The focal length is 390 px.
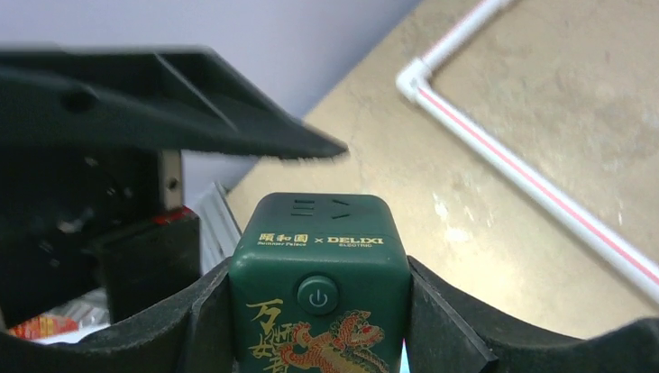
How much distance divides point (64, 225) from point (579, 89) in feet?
1.667

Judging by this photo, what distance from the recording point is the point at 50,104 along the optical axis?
0.349ft

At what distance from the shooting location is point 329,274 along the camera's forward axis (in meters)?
0.111

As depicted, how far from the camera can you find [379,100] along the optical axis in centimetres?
59.4

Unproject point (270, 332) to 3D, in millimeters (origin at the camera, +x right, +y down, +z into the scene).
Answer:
(-18, 44, 116)

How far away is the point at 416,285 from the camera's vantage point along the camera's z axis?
0.109 metres

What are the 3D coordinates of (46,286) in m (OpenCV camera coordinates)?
(-0.114, 0.040, 0.154)

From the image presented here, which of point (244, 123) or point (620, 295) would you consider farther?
point (620, 295)

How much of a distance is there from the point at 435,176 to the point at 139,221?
0.393m

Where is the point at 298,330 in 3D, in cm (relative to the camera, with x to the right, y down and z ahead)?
(-0.9, 4.3, 11.6)

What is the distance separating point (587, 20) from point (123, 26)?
1.847 feet

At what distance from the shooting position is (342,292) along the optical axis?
0.112 meters

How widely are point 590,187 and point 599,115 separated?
0.279ft

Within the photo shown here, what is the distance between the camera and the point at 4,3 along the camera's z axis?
1.336 feet

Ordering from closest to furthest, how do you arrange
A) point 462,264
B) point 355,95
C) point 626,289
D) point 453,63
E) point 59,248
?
point 59,248
point 626,289
point 462,264
point 453,63
point 355,95

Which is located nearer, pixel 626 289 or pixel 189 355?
pixel 189 355

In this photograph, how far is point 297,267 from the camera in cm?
11.1

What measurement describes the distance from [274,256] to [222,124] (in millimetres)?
46

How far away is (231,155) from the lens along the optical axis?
124 mm

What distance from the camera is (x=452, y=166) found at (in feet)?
1.625

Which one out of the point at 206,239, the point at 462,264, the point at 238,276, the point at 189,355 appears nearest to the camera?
the point at 189,355

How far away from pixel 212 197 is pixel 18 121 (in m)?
0.611

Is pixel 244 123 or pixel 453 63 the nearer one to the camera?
pixel 244 123
